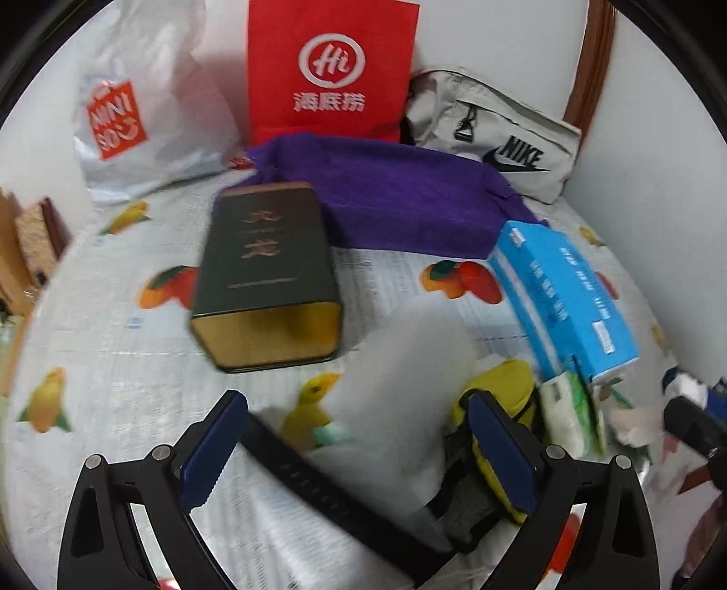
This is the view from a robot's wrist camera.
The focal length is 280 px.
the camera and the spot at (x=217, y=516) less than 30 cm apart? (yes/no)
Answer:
yes
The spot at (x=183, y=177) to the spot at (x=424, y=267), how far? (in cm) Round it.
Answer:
about 33 cm
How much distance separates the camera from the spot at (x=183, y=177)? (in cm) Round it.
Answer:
about 29 cm
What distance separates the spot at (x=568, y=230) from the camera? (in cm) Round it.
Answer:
about 37 cm
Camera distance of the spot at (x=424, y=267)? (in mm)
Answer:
about 243 mm
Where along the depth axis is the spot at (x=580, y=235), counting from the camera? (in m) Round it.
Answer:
about 0.37 m
